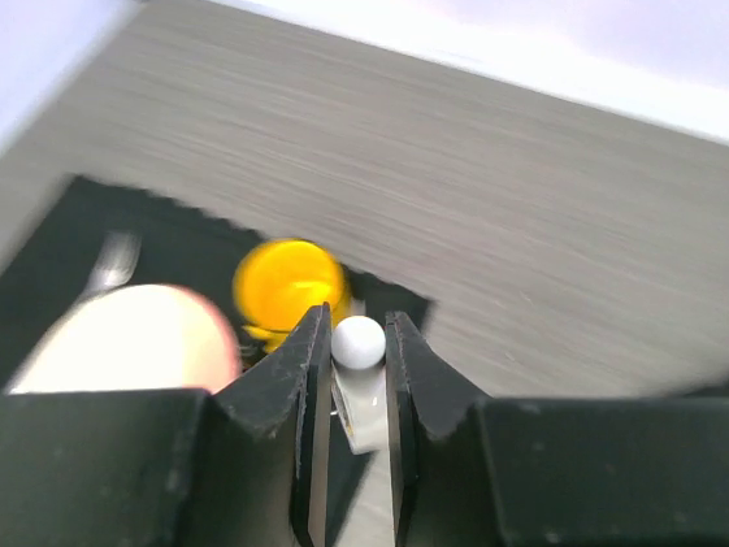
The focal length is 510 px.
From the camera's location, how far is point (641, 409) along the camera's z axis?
0.034m

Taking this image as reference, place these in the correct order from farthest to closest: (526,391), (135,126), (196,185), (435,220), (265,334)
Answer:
(135,126) > (196,185) > (435,220) > (526,391) > (265,334)

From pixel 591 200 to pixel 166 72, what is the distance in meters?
0.571

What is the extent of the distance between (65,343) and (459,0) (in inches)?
22.89

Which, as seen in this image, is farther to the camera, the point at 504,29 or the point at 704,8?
the point at 504,29

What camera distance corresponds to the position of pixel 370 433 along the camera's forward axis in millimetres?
184

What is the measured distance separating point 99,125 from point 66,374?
1.109ft

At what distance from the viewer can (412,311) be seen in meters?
0.499

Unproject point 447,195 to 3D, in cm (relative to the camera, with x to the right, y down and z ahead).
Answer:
(9.2, -8.6, 55.8)

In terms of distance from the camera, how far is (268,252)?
45.0cm

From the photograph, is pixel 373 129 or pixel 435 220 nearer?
pixel 435 220

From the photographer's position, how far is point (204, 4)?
29.27 inches

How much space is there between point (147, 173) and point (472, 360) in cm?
44.0

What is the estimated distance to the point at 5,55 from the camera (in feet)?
2.250

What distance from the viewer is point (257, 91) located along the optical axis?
0.656 m

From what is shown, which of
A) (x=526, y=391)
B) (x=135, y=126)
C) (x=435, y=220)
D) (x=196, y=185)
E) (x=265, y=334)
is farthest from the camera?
(x=135, y=126)

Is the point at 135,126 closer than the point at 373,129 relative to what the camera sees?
No

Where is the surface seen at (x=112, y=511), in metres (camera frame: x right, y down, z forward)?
(-0.015, 0.014, 0.031)

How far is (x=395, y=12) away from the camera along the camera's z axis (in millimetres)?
654

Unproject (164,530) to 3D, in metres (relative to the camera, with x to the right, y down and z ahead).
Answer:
(-0.013, 0.016, 0.033)

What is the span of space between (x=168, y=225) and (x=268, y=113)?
18.9cm

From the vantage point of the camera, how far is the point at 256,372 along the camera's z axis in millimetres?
98

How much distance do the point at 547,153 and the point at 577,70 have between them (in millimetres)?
125
